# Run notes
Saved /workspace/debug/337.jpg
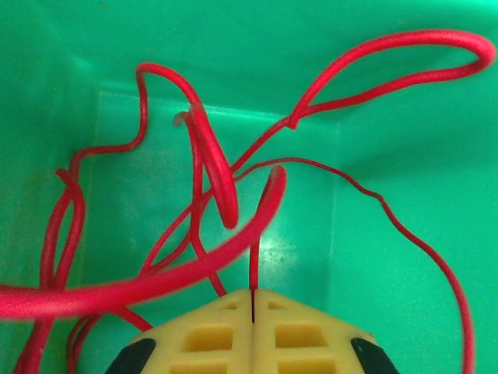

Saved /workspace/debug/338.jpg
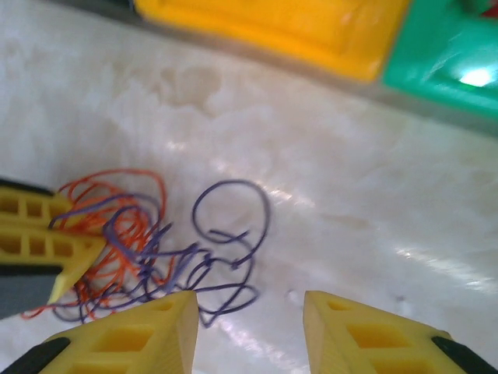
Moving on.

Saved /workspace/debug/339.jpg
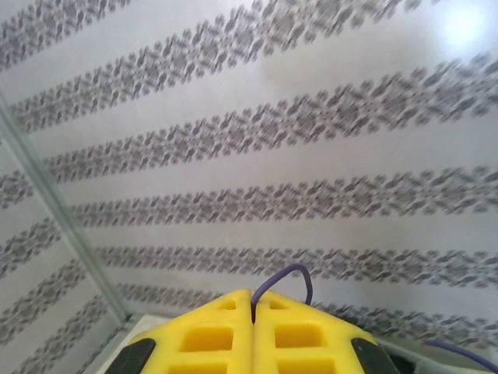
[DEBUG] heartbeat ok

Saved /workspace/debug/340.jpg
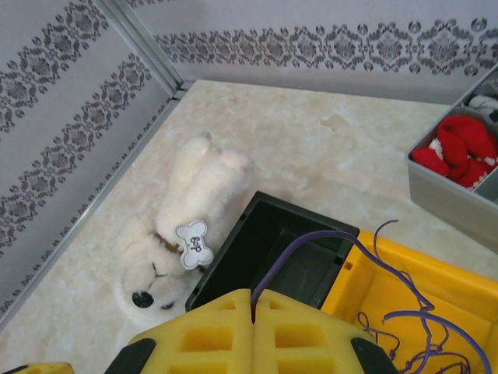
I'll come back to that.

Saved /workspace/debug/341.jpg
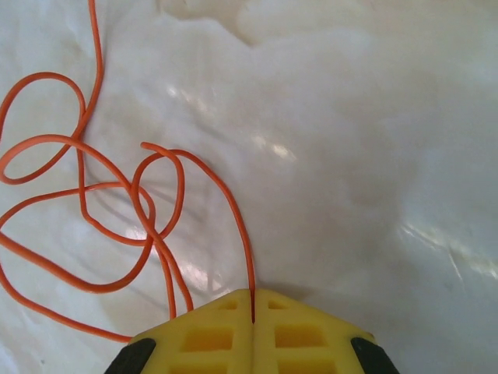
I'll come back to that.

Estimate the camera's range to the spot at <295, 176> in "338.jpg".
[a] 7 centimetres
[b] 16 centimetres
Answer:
[b] 16 centimetres
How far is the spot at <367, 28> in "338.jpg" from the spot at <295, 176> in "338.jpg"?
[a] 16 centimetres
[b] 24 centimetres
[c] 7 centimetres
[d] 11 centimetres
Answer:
[c] 7 centimetres
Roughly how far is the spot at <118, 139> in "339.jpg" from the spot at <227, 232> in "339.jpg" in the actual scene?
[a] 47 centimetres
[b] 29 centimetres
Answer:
[b] 29 centimetres
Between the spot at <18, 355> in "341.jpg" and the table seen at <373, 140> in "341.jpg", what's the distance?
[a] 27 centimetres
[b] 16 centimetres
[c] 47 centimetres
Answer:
[b] 16 centimetres
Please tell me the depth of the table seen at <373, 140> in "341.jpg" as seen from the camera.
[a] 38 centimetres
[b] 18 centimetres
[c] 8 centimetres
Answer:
[c] 8 centimetres
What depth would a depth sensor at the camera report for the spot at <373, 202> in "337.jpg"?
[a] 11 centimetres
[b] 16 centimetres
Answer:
[a] 11 centimetres
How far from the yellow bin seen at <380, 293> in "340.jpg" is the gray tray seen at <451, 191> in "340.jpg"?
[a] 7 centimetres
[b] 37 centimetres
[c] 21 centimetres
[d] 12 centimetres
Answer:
[d] 12 centimetres
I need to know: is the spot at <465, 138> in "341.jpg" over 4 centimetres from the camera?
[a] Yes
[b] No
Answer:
[a] Yes
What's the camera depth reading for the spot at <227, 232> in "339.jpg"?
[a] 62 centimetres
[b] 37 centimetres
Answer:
[a] 62 centimetres
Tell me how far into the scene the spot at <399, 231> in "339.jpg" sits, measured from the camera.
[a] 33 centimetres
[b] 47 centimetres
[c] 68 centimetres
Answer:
[b] 47 centimetres
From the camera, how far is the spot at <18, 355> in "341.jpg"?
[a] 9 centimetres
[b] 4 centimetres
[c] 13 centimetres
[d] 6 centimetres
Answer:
[c] 13 centimetres
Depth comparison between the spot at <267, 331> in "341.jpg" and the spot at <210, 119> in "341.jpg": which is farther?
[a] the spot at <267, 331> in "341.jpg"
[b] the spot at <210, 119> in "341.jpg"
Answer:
[b] the spot at <210, 119> in "341.jpg"
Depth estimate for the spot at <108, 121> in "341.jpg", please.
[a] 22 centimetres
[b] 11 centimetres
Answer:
[b] 11 centimetres
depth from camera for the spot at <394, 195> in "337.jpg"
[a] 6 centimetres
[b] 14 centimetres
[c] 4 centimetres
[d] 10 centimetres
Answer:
[d] 10 centimetres
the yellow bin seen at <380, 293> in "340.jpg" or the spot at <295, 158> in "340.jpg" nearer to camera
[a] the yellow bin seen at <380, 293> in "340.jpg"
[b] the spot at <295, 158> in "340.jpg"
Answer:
[a] the yellow bin seen at <380, 293> in "340.jpg"
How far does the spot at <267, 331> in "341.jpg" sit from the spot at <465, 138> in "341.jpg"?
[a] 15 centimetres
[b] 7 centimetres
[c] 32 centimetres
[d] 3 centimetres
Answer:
[b] 7 centimetres
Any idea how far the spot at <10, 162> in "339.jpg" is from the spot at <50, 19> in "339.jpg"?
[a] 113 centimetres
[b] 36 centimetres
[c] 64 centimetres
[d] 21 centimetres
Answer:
[b] 36 centimetres
